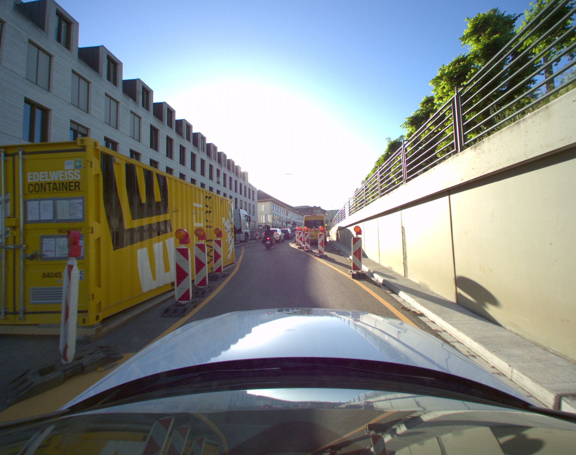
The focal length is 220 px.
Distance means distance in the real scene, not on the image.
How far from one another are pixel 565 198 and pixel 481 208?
102 centimetres

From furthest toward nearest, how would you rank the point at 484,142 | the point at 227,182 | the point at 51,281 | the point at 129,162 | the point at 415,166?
1. the point at 227,182
2. the point at 415,166
3. the point at 129,162
4. the point at 51,281
5. the point at 484,142

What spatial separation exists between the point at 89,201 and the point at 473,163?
18.4 feet

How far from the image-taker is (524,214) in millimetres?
2537

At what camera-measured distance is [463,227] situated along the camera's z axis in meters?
3.52

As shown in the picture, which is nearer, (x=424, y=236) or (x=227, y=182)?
(x=424, y=236)

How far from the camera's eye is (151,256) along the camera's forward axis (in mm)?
4228

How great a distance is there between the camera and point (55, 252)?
10.4 ft

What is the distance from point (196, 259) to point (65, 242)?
2168mm

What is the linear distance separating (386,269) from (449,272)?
9.13 ft

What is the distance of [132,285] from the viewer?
373cm

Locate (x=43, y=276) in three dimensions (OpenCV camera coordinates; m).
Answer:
(-3.64, 0.73, 3.16)

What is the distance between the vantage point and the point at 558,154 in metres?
2.19

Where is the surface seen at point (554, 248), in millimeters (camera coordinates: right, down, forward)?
(2745, 233, 2256)

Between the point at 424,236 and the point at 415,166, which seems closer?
the point at 424,236

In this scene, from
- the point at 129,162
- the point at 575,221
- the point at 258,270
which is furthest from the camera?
the point at 258,270

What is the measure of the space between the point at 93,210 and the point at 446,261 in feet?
19.1

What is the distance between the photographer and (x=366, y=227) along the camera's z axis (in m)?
9.35

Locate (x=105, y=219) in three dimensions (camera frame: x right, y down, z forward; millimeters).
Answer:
(-2827, -106, 3260)

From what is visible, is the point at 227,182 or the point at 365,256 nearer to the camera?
the point at 365,256

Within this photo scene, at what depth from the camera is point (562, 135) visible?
6.78ft

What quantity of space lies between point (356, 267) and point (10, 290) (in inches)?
281

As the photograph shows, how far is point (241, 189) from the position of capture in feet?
156
